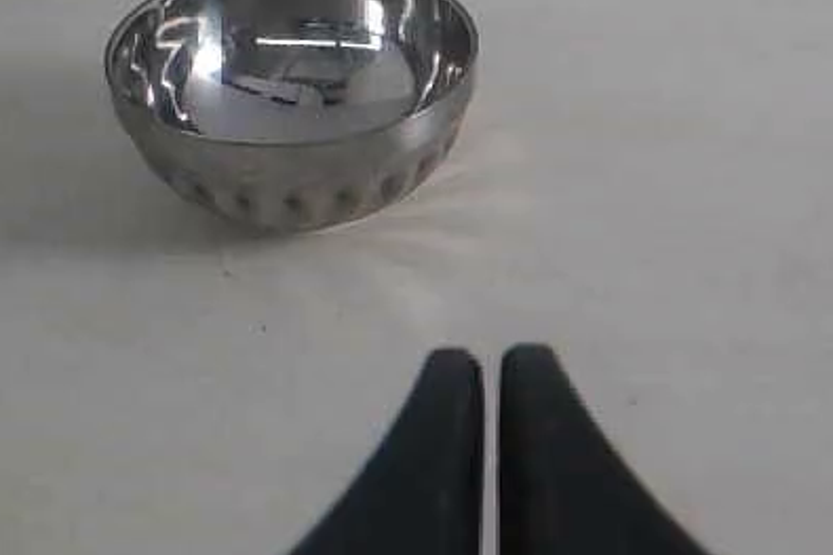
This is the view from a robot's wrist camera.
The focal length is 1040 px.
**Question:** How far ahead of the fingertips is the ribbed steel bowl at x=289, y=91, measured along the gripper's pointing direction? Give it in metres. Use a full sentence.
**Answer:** Only counting the approach direction, the ribbed steel bowl at x=289, y=91 is forward of the fingertip plane by 0.312 metres.

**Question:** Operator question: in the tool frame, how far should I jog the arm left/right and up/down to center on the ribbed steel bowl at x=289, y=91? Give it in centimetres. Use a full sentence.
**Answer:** In the end effector's frame, pointing the fingers straight at the ribbed steel bowl at x=289, y=91 calls for a shift of 8.3 centimetres to the left and 5.9 centimetres down.

